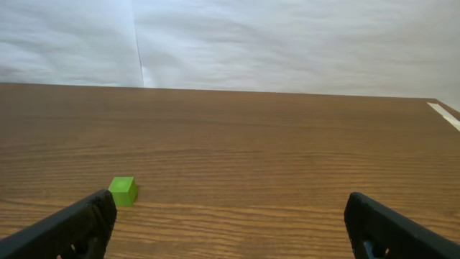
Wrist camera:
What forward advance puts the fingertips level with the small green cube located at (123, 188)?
0.155 m
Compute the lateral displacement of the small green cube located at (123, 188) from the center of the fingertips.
0.138 m to the left
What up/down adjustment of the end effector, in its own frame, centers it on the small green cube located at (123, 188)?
0.132 m down
